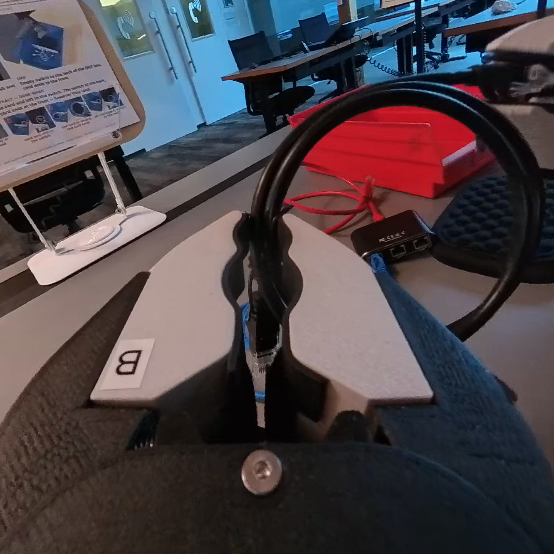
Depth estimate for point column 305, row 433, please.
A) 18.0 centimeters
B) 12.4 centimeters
A
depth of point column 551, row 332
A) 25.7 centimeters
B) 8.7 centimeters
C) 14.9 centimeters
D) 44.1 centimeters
A
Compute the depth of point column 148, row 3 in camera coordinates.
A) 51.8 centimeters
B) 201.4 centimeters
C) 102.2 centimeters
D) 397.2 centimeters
D
